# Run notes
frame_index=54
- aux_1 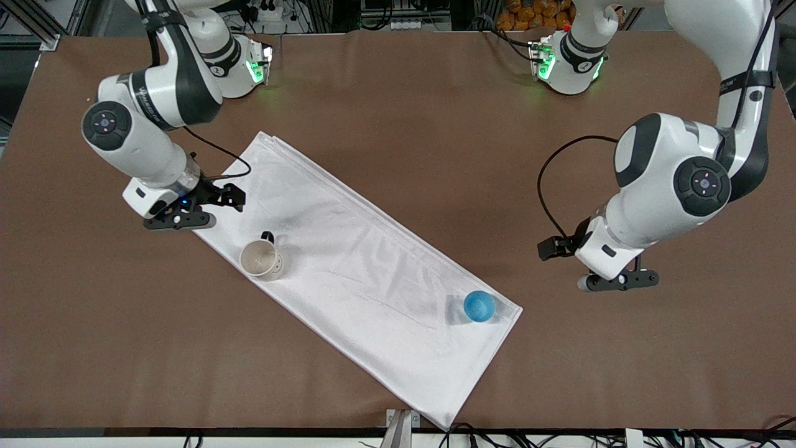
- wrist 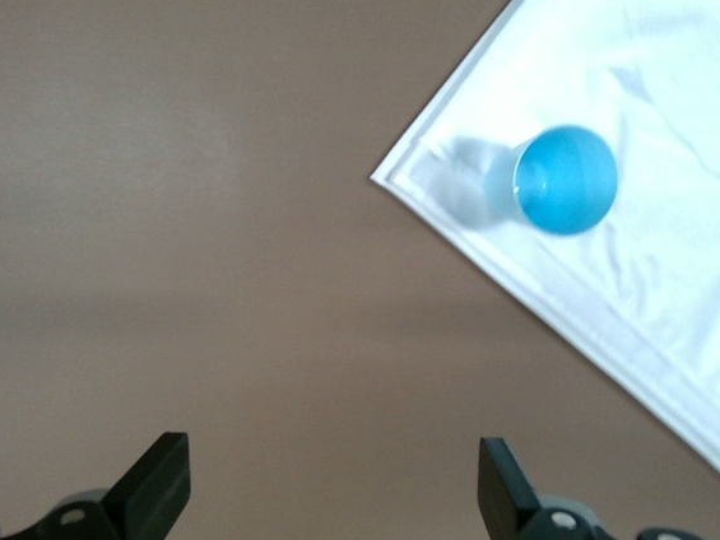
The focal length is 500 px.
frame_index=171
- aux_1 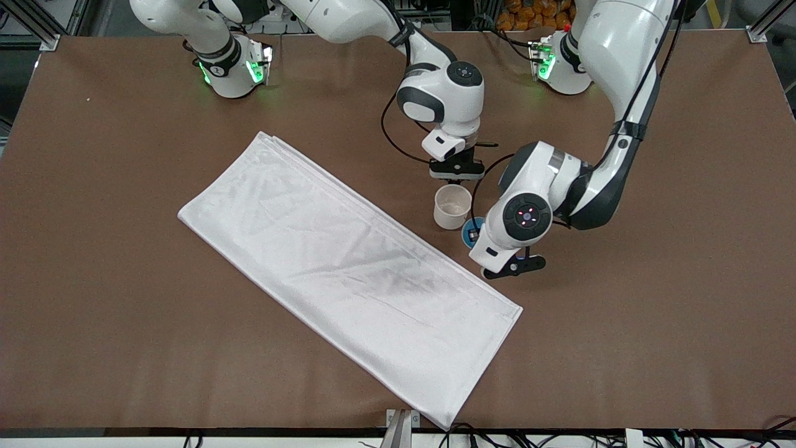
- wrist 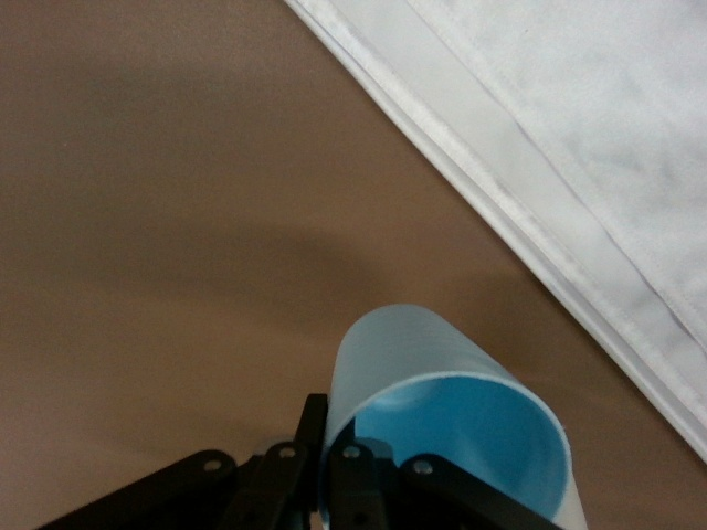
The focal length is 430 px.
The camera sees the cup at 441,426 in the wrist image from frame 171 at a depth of 20 centimetres.
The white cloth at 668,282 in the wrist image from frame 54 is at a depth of 44 centimetres.
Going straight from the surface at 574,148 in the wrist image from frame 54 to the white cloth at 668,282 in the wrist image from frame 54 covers 18 centimetres.
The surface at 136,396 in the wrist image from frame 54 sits 41 centimetres from the camera.
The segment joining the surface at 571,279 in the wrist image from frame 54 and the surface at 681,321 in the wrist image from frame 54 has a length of 12 centimetres.
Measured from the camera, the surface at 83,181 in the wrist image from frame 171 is 27 centimetres away.
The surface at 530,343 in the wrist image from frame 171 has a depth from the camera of 28 centimetres.
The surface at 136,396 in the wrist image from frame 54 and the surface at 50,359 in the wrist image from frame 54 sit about 7 centimetres from each other.
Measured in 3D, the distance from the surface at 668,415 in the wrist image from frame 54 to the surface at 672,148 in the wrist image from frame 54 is 25 centimetres.
